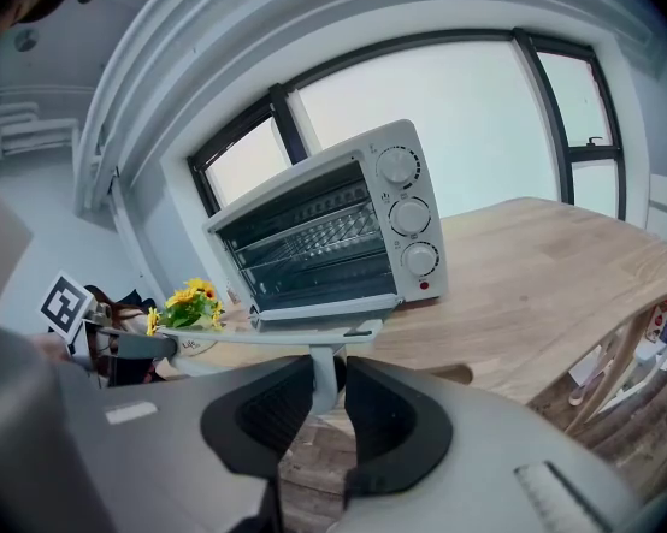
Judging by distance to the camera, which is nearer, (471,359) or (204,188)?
(471,359)

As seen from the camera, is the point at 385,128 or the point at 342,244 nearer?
the point at 385,128

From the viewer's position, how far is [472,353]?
171mm

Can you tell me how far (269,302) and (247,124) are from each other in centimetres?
123.8

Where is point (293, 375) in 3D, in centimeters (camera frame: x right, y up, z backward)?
(-2.1, -5.7, -8.4)

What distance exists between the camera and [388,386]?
0.07 meters

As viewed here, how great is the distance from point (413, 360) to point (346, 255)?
19.4 centimetres

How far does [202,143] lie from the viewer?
1041mm

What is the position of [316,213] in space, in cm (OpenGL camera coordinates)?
(-2.8, 8.5, -28.3)

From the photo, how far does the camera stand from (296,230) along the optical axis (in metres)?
0.31

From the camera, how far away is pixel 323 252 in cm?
32.1

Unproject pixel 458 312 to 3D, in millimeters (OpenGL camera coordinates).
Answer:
(187, -69, -237)

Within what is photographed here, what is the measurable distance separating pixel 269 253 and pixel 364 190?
8.52 inches

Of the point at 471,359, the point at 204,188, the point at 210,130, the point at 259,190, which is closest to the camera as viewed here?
the point at 471,359

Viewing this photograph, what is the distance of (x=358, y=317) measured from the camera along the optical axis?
1.027ft

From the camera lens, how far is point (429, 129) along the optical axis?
786mm

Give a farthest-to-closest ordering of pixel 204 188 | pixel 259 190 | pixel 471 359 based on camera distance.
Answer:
1. pixel 204 188
2. pixel 259 190
3. pixel 471 359

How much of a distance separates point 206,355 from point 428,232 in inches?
20.51

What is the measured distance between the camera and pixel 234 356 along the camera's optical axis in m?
0.31

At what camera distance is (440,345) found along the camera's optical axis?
7.94 inches

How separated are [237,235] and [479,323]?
1.481 ft

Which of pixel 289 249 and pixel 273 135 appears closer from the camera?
pixel 289 249

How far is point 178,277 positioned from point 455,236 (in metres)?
1.89
